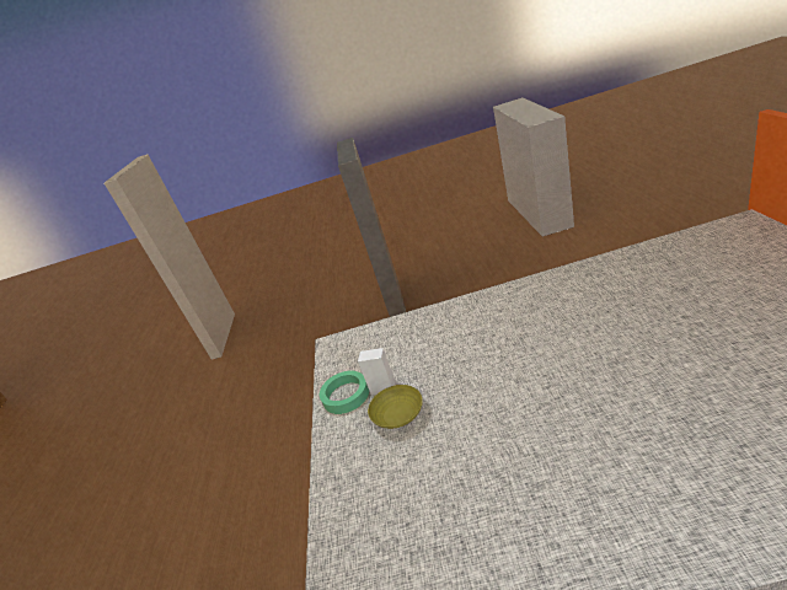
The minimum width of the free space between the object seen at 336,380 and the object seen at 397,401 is 3.8 centimetres.
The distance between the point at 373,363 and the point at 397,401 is 9.2 centimetres.
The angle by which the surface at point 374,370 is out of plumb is 0°.
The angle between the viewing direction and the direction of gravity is 59°.
